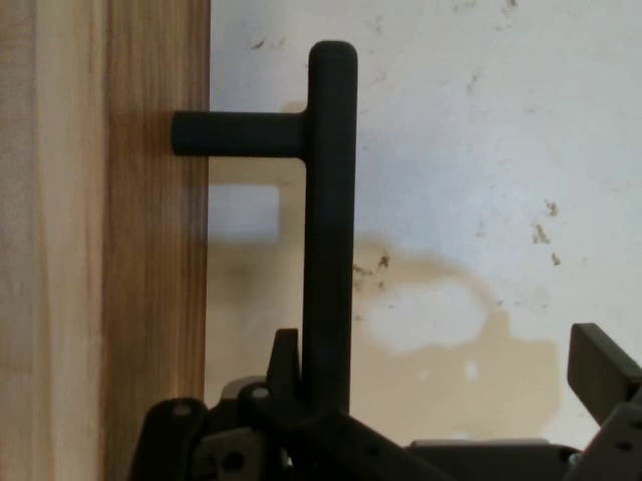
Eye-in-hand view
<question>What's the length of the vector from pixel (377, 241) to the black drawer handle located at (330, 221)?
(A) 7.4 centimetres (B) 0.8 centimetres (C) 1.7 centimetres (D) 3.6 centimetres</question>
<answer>A</answer>
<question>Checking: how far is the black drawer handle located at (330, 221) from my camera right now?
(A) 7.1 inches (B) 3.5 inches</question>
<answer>A</answer>
